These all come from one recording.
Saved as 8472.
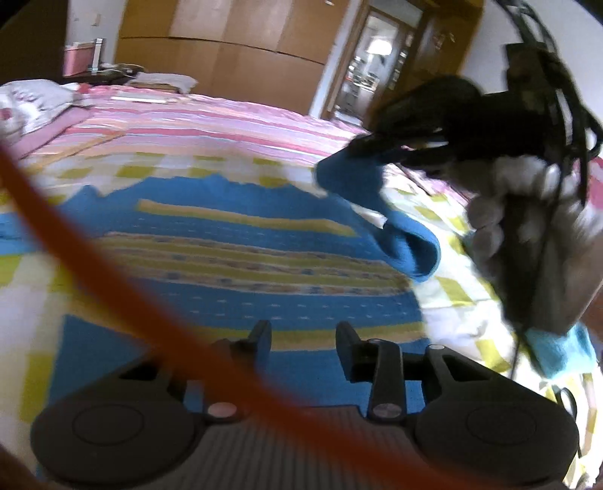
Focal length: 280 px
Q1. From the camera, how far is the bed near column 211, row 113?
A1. 74.6 centimetres

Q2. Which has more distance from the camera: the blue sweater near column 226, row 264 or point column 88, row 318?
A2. the blue sweater near column 226, row 264

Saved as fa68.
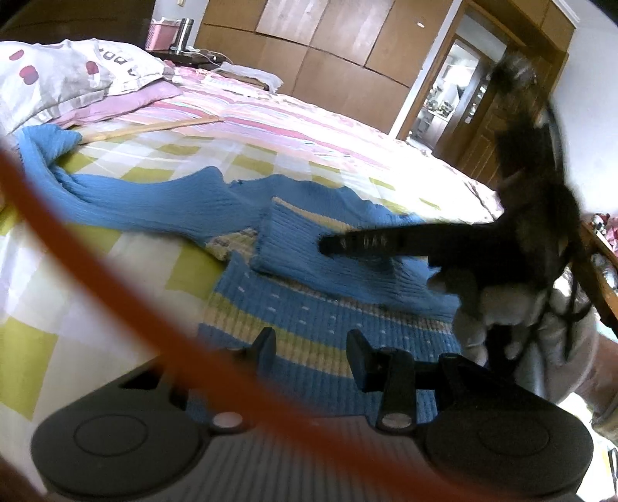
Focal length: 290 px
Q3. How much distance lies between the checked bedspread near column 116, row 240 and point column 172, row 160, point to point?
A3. 17.0 centimetres

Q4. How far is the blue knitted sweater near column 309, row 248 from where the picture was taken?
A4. 24.9 centimetres

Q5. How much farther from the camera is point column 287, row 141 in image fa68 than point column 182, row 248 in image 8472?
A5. 28.0 centimetres

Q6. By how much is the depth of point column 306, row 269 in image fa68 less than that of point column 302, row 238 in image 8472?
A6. 10.7 centimetres

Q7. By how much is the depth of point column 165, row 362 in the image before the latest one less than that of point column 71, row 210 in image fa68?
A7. 9.6 centimetres

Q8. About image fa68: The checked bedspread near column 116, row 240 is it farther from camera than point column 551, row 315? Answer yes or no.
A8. yes

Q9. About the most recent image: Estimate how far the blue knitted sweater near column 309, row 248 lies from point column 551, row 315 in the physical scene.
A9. 19.3 centimetres

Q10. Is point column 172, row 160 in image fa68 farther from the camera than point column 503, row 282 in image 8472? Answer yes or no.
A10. yes

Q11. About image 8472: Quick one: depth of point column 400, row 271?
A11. 32.6 centimetres

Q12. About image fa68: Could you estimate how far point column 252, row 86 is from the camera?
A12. 99.8 centimetres

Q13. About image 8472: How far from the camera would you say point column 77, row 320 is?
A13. 15.8 centimetres

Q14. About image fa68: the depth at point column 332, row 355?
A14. 18.4 centimetres

